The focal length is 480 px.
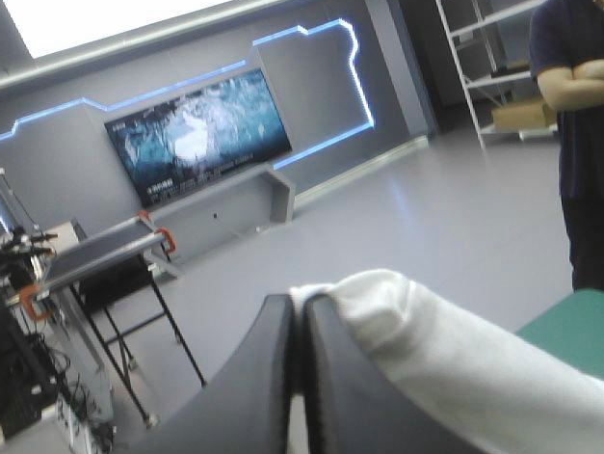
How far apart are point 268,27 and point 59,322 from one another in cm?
352.8

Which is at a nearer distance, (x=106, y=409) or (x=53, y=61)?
(x=106, y=409)

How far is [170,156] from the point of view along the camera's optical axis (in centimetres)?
458.3

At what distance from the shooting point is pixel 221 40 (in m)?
4.708

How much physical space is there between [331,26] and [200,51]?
4.713ft

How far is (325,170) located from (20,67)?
9.949 feet

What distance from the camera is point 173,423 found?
6.7cm

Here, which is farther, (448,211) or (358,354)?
(448,211)

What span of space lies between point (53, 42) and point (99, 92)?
0.560m

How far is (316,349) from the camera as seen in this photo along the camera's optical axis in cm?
9.1

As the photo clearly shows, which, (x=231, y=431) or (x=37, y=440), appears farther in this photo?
(x=37, y=440)

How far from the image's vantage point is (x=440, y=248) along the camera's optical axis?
131.12 inches

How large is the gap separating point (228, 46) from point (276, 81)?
1.935ft

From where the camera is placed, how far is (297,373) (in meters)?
0.112

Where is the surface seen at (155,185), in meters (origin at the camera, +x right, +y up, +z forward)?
(-1.417, 0.403, 4.592)

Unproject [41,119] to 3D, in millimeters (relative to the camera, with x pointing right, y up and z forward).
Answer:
(-2359, 983, 4293)

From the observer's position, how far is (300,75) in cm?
497.4

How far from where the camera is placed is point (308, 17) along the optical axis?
4926 mm

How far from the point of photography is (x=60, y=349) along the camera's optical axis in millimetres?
2715

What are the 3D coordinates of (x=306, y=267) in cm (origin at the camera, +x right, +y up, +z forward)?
(3.9, -33.0, 390.6)

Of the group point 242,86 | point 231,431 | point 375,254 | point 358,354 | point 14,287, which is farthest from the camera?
point 242,86

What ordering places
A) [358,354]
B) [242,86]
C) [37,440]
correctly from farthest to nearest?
1. [242,86]
2. [37,440]
3. [358,354]

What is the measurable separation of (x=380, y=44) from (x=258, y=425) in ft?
18.724
